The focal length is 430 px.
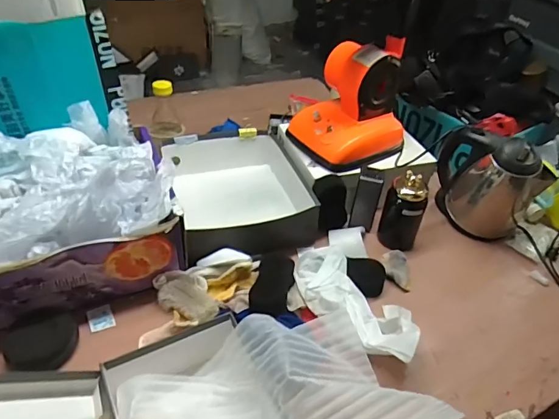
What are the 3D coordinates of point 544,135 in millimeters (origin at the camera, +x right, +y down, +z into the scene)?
(677, -190, 1071)

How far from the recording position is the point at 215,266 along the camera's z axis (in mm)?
755

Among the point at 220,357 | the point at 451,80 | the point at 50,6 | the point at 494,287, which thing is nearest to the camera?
the point at 220,357

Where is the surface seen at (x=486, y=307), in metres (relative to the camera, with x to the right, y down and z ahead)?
(0.377, 0.179, 0.772)

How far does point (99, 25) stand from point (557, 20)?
3.553 feet

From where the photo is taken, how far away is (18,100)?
76.5 cm

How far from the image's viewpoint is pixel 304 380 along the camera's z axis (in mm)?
511

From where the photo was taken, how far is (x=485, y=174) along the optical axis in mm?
826

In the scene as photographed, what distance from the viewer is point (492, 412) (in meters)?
0.617

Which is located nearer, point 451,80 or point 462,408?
point 462,408

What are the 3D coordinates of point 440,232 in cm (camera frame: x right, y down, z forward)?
(34.5, 4.8, 91.2)

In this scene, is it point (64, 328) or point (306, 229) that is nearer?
point (64, 328)

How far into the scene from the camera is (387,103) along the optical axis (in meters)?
0.884

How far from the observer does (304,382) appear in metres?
0.509

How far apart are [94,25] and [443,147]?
68.7 cm

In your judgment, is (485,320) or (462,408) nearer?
(462,408)

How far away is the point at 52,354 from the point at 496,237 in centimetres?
84.1

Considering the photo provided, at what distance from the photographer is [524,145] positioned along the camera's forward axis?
2.534 ft

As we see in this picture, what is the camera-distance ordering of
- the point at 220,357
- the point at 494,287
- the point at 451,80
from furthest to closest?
the point at 451,80, the point at 494,287, the point at 220,357

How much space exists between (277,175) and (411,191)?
0.341 metres

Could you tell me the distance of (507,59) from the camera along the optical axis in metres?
1.131

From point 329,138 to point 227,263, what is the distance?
32.4cm

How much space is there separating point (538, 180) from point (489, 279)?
20.9 centimetres
